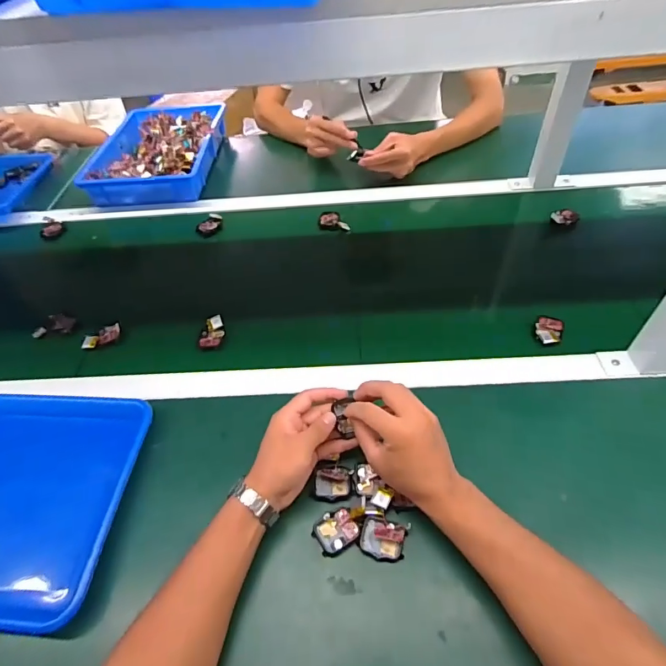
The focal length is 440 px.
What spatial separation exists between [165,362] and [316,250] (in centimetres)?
38.1

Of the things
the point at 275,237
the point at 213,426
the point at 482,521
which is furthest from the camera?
the point at 275,237

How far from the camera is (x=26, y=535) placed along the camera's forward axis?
52.7 cm

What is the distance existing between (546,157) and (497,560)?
2.303ft

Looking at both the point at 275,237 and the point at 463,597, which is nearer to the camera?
the point at 463,597

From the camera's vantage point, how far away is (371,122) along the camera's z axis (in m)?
1.090

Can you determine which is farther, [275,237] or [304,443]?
[275,237]

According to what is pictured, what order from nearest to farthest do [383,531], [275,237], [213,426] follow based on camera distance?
[383,531], [213,426], [275,237]

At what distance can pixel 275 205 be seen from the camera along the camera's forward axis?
873 mm

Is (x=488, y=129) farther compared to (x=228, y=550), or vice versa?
(x=488, y=129)

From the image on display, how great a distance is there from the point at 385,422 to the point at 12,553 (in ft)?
1.502

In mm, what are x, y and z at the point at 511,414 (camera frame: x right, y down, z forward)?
(235, 108, 574)

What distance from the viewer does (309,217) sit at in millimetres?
855

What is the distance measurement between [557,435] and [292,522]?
334 mm

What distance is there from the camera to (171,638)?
1.217 feet

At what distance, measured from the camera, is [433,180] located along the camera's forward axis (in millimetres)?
882

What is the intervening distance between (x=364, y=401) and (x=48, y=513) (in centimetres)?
44.1

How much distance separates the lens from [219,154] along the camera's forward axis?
0.999m

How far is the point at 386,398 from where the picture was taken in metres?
0.430

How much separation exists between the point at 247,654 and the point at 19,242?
2.655 ft

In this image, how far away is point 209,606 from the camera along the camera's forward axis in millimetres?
391

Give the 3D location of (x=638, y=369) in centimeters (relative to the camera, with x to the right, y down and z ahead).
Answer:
(38.3, 4.5, 54.8)

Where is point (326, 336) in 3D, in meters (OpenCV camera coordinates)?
(-0.009, 0.005, 0.647)
